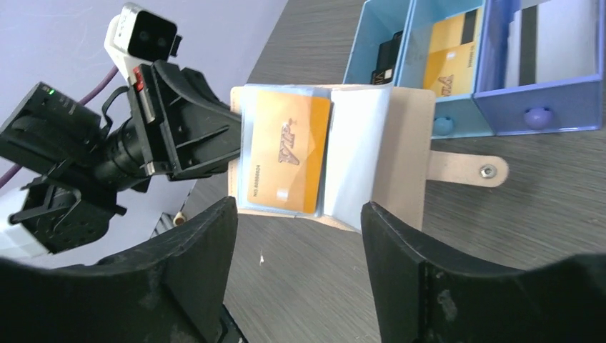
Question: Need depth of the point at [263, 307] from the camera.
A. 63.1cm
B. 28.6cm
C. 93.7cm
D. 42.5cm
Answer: D

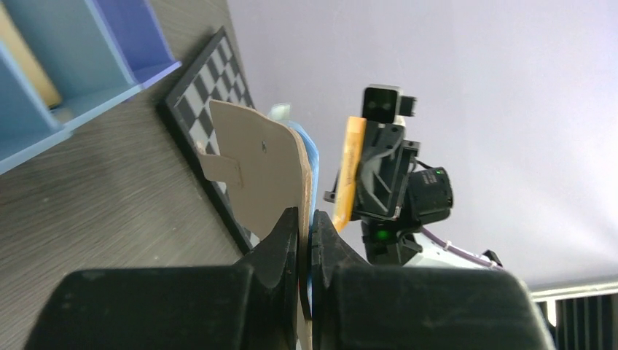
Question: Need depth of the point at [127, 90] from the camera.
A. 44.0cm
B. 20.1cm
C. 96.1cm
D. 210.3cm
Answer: B

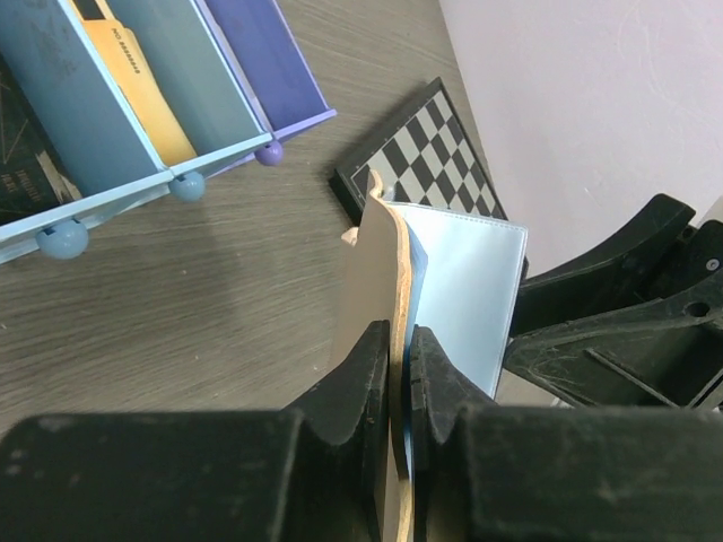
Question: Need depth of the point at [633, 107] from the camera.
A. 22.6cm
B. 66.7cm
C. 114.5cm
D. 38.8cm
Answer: B

